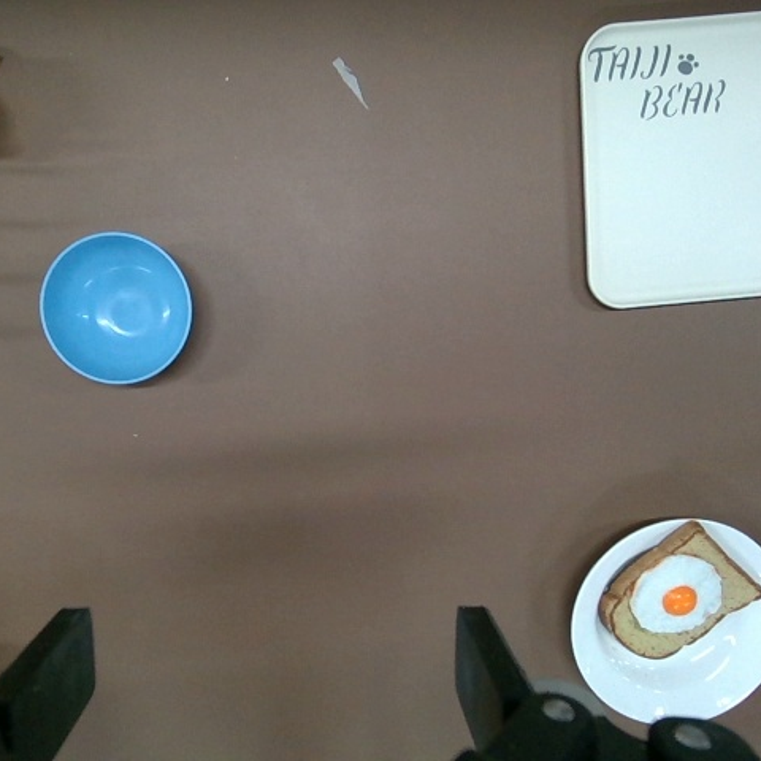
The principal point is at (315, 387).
Input: Taking the camera as the origin, where is the fried egg? Express it as x, y, z in m along x right, y down, z forward.
Output: 0.359, 0.204, 0.602
Input: What are the coordinates, in m, of the egg toast in a camera-centered frame with axes x right, y down, z forward?
Output: 0.363, 0.149, 0.593
